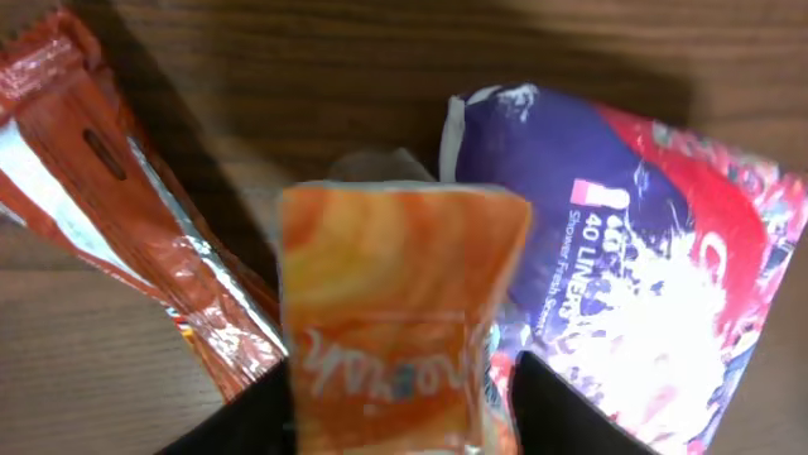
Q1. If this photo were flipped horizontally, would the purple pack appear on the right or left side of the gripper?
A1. left

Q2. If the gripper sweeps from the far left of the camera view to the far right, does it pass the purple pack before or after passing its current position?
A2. after

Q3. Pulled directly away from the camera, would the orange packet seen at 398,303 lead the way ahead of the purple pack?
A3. no

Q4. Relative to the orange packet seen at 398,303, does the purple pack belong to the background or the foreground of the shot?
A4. the background

